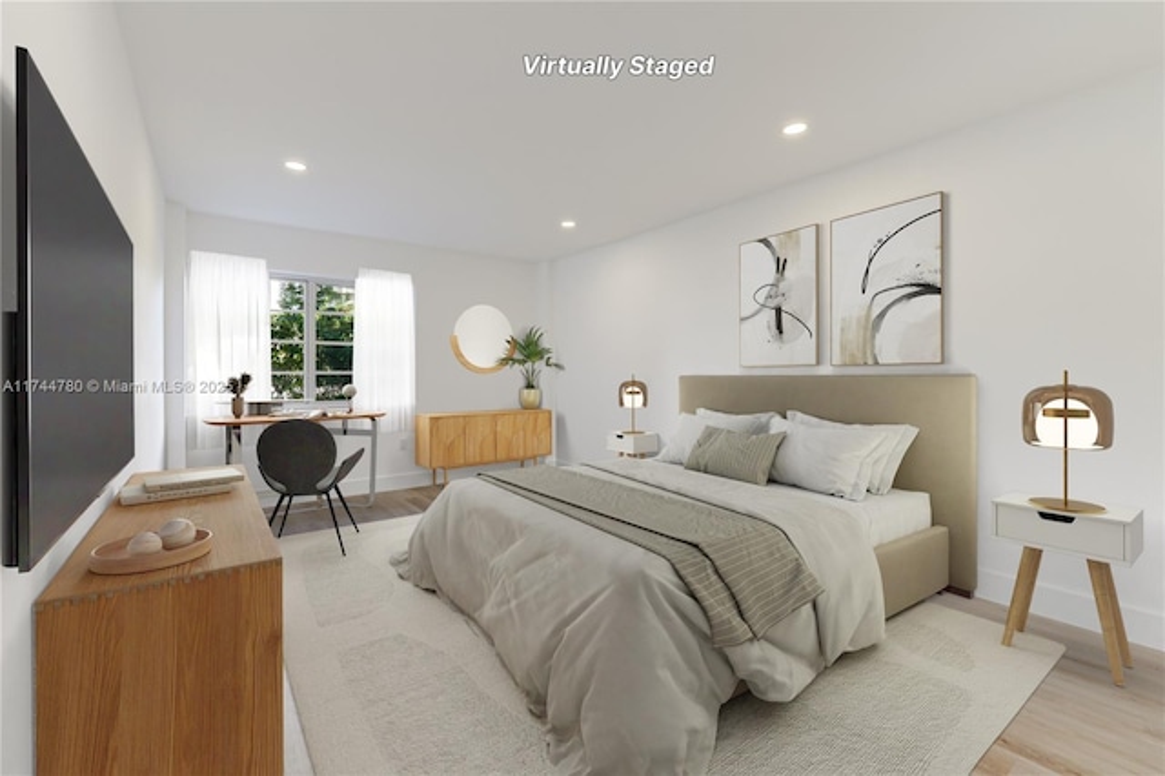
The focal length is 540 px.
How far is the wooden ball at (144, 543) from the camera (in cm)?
131.1
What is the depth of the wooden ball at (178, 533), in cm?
139.6
